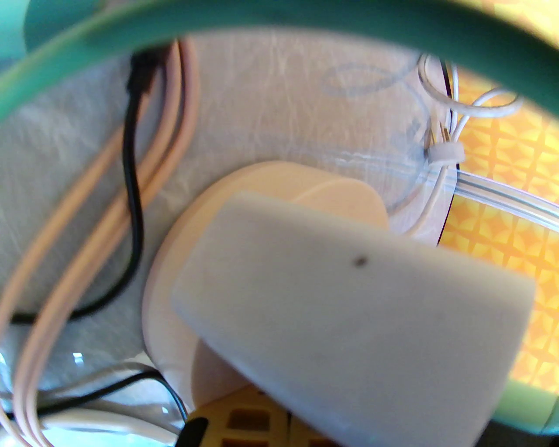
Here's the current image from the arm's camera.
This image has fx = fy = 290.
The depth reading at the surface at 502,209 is 0.414 meters.
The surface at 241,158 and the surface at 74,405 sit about 0.098 meters from each other.
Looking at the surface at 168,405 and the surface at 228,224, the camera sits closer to the surface at 228,224.
